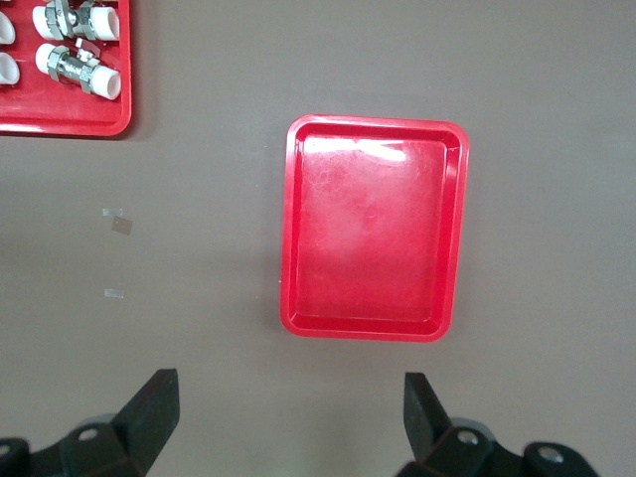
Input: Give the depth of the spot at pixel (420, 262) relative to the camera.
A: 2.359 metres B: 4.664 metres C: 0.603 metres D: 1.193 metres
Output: C: 0.603 metres
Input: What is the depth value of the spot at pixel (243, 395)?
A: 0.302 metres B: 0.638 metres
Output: B: 0.638 metres
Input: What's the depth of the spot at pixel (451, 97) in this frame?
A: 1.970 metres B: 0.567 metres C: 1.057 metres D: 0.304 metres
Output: B: 0.567 metres
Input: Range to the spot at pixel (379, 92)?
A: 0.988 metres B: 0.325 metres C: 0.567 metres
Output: C: 0.567 metres
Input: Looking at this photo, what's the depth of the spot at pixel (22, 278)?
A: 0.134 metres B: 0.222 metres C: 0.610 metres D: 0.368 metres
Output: C: 0.610 metres
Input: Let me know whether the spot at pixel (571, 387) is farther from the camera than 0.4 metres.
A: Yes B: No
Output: A: Yes
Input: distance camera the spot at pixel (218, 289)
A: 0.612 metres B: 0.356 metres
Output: A: 0.612 metres
